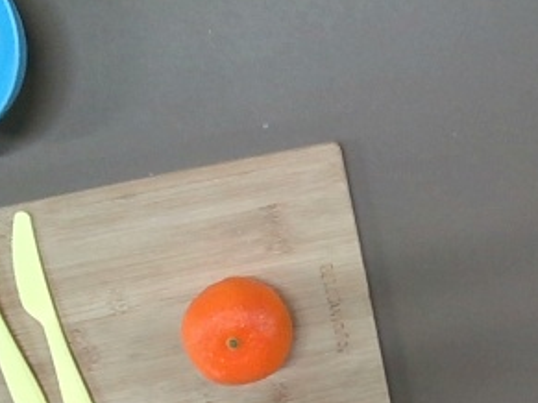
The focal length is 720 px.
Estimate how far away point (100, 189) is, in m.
0.50
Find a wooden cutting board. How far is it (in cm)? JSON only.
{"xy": [130, 248], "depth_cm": 50.9}
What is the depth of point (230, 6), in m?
0.48
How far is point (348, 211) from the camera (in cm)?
51.1
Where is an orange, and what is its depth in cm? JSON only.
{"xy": [237, 326], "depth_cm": 47.1}
